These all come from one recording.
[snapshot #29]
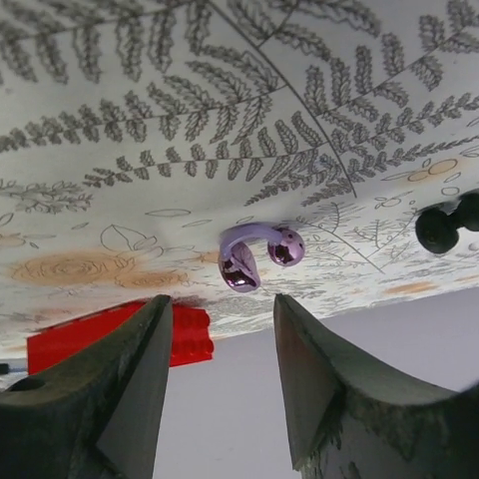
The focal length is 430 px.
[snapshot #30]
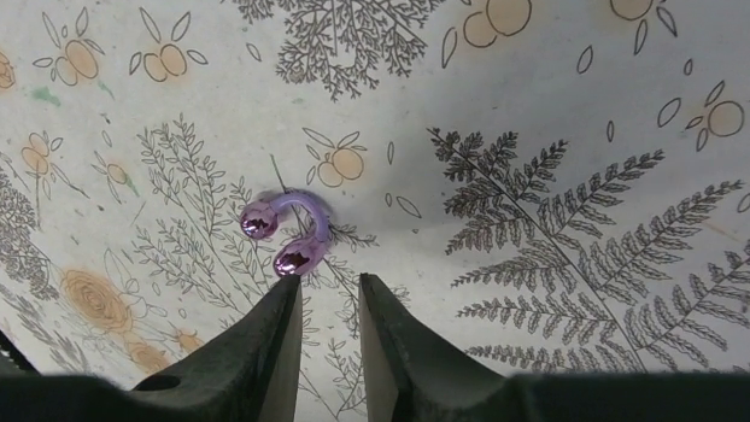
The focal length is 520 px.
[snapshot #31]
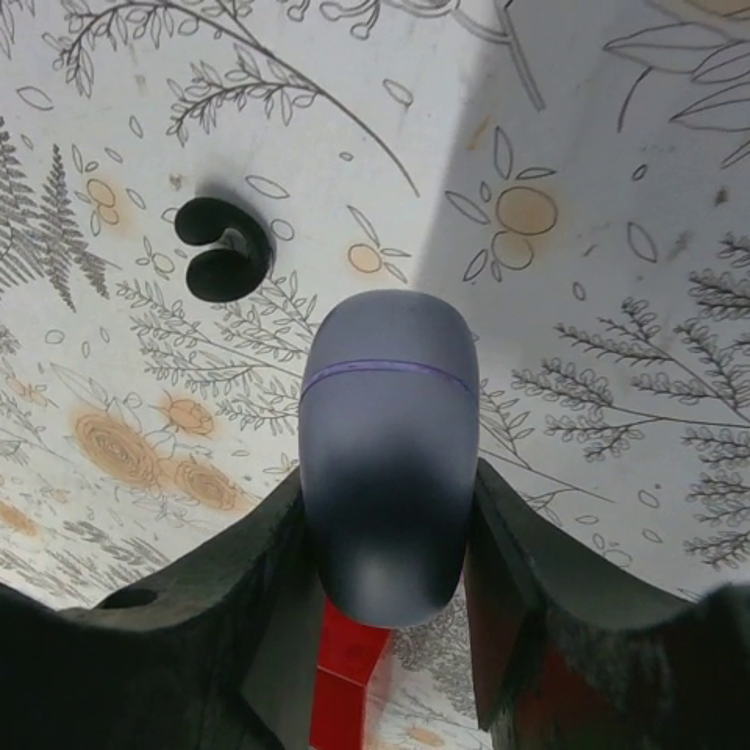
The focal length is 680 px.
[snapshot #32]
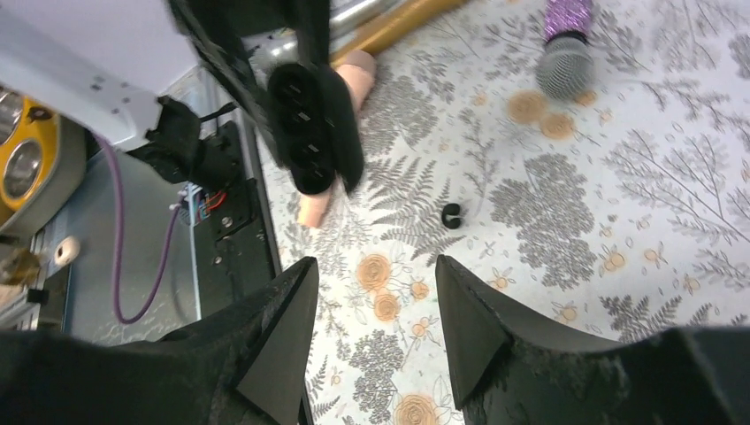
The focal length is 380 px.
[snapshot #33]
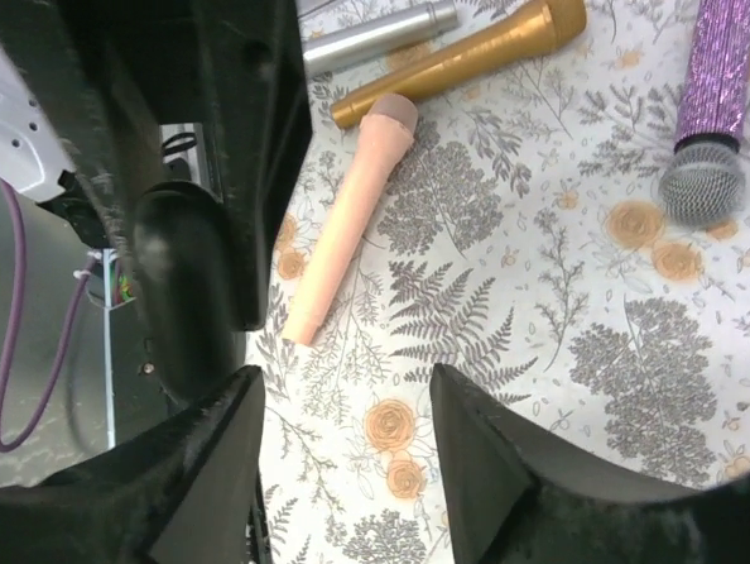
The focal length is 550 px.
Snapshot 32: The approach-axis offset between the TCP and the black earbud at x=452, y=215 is 7 in.
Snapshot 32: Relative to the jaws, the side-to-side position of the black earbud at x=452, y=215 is 3 in right.
